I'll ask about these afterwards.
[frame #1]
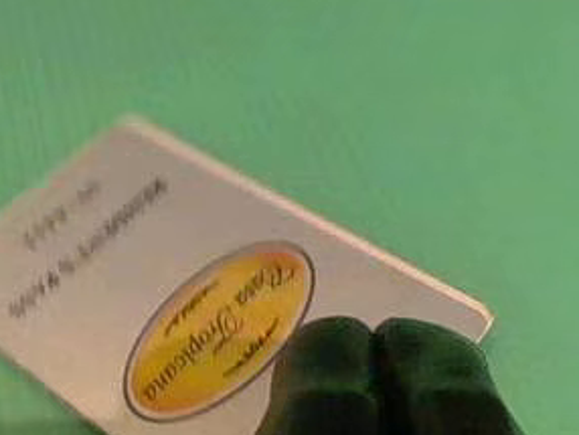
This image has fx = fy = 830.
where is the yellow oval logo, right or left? Left.
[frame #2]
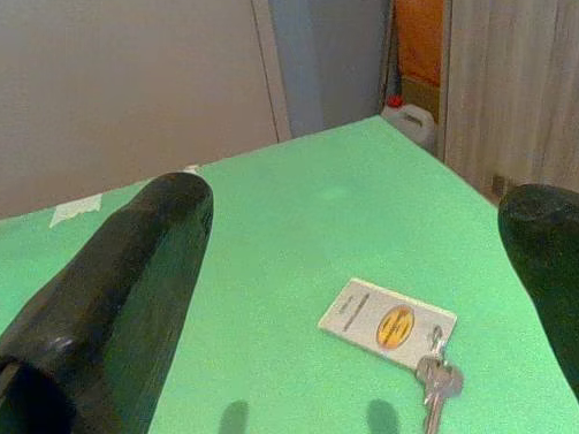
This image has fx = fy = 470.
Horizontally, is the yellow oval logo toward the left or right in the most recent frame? Right.
